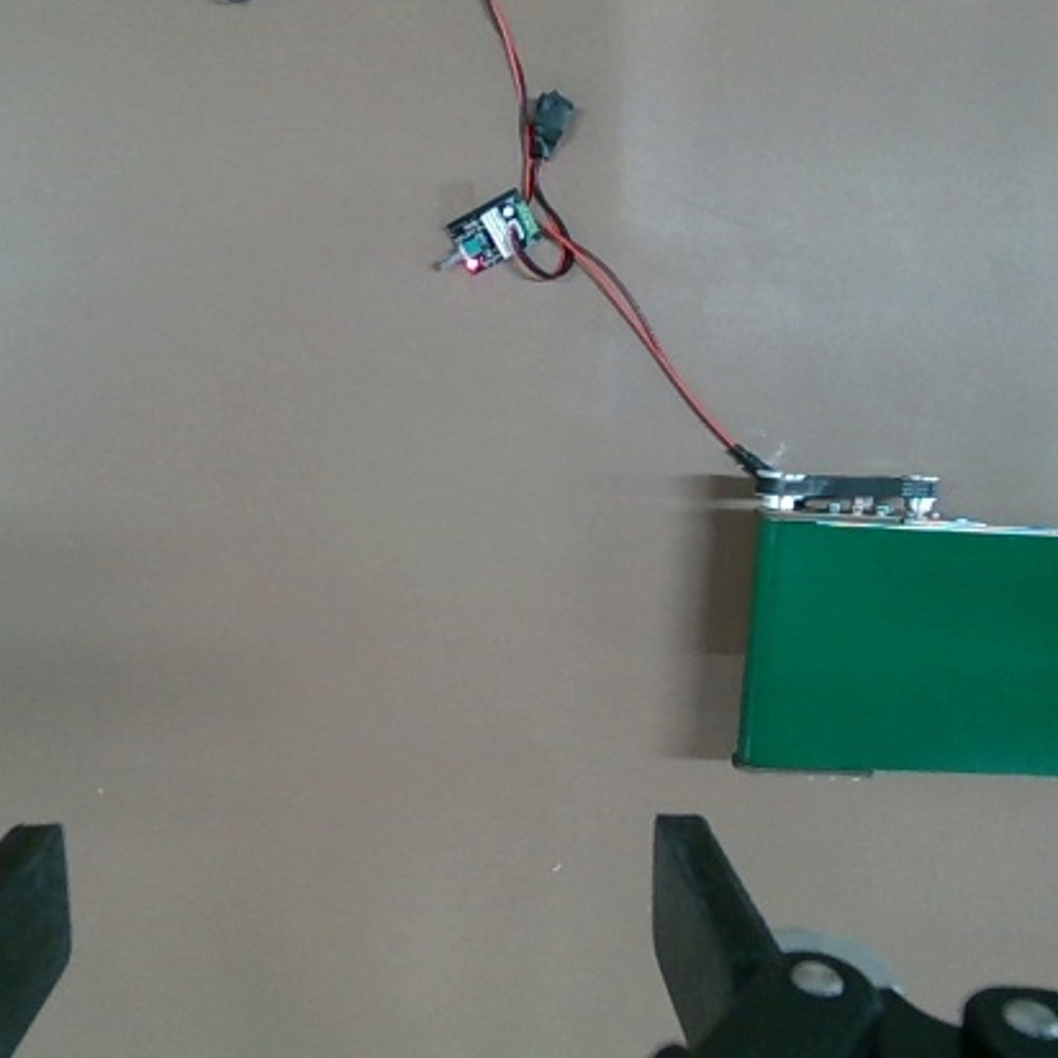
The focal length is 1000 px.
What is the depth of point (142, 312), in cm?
61.5
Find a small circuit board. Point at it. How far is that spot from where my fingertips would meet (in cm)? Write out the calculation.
Where the fingertips would meet: at (367, 842), depth: about 16.4 cm
Small circuit board: at (499, 229), depth: about 60.8 cm
Ahead = object depth - fingertip depth = 60.8 - 16.4 = 44.4 cm
Right of the fingertips: about 5.3 cm
Down from the fingertips: about -20.7 cm
Distance = sqrt(ahead^2 + right^2 + down^2) = sqrt(44.4^2 + 5.3^2 + (-20.7)^2) = 49.3 cm
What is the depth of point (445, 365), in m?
0.627
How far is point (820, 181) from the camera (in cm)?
62.5
